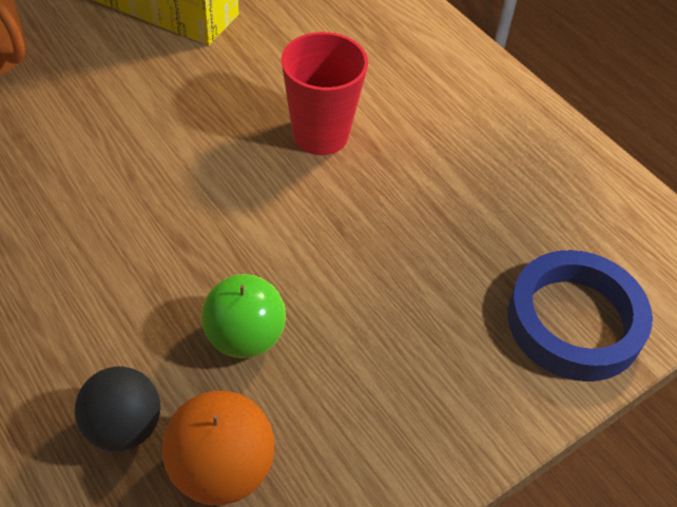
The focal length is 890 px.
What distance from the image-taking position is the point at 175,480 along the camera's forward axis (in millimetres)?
561

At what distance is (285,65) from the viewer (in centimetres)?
72.6

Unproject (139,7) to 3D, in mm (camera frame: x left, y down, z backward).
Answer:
(197, -244, -874)

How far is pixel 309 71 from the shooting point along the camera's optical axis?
2.547 feet

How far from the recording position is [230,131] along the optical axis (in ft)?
2.62

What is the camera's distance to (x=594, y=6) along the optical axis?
238.4cm

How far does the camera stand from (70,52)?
33.54 inches

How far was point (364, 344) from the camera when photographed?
2.212ft

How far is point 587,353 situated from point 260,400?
0.24m

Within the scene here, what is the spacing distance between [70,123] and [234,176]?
0.16 metres

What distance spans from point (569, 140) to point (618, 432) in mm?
970

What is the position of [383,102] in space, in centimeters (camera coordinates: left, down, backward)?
(-4.2, -14.2, -83.3)

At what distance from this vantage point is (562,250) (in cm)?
70.8

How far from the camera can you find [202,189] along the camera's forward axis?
0.76 m

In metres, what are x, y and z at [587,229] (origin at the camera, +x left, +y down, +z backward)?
(-0.210, -0.021, -0.754)
